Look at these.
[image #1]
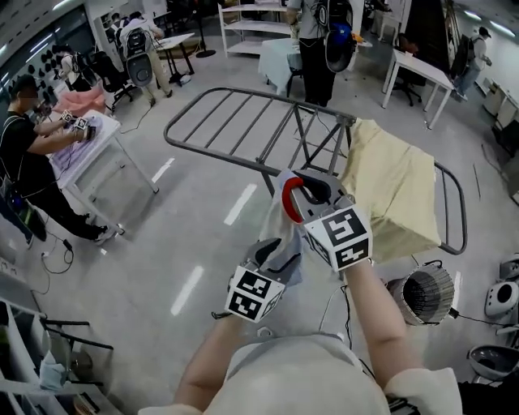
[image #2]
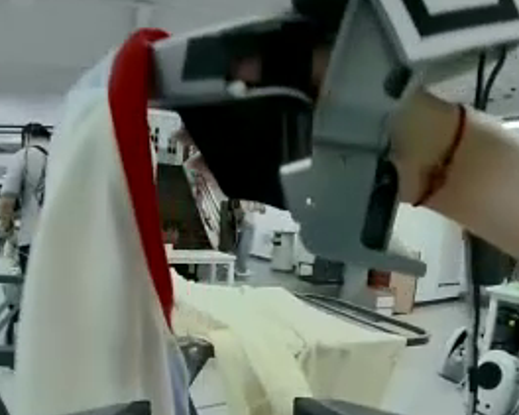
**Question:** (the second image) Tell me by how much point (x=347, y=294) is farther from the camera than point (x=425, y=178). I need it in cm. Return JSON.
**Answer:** {"result_cm": 371.4}

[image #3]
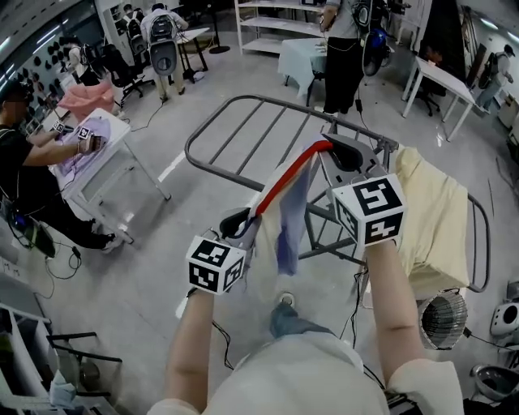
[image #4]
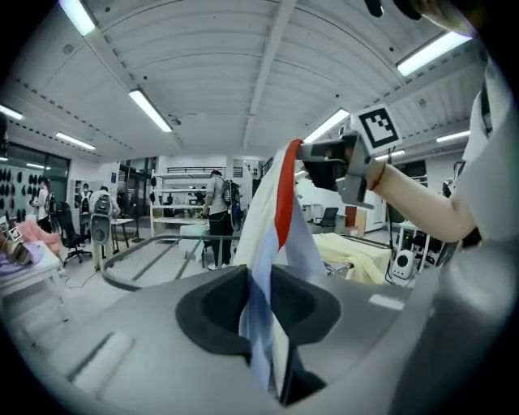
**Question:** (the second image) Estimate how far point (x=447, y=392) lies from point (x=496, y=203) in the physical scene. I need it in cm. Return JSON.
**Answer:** {"result_cm": 238.8}

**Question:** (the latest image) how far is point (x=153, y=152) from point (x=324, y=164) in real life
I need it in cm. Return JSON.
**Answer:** {"result_cm": 471.7}

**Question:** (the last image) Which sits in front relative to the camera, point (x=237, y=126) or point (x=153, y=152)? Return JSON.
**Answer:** {"result": "point (x=237, y=126)"}

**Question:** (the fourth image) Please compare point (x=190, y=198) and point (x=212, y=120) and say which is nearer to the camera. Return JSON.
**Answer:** {"result": "point (x=212, y=120)"}

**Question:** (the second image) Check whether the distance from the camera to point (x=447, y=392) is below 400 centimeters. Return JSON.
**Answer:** {"result": true}

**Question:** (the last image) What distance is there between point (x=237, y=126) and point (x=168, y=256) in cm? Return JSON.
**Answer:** {"result_cm": 327.9}

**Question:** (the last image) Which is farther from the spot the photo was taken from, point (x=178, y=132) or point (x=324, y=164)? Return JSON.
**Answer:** {"result": "point (x=178, y=132)"}

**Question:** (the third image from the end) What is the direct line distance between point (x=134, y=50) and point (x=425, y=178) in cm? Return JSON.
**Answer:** {"result_cm": 16.0}

